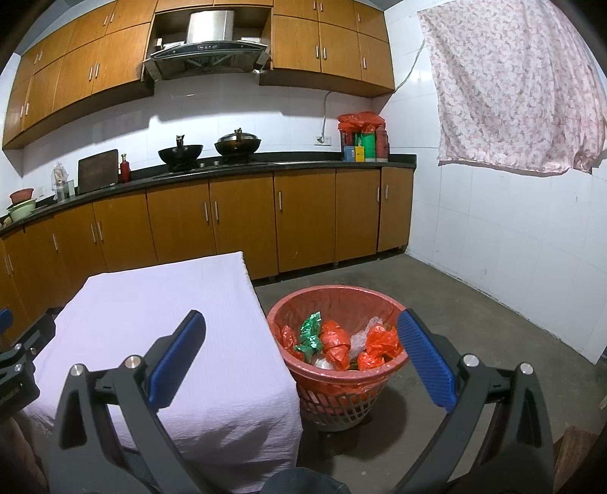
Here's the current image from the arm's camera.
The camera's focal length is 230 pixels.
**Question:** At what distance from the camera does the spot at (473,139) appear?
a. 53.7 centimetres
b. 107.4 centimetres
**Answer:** b. 107.4 centimetres

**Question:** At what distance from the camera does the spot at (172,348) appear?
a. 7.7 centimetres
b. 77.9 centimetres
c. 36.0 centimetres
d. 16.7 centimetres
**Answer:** a. 7.7 centimetres

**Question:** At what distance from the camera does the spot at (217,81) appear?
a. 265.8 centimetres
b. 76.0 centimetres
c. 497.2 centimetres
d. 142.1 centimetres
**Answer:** d. 142.1 centimetres

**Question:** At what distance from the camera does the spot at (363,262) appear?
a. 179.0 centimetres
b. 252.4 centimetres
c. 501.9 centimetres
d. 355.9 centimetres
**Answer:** a. 179.0 centimetres

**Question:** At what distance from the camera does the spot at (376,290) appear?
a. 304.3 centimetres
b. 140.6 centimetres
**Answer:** b. 140.6 centimetres

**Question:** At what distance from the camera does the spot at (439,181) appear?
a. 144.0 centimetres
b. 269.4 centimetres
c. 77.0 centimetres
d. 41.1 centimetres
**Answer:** a. 144.0 centimetres

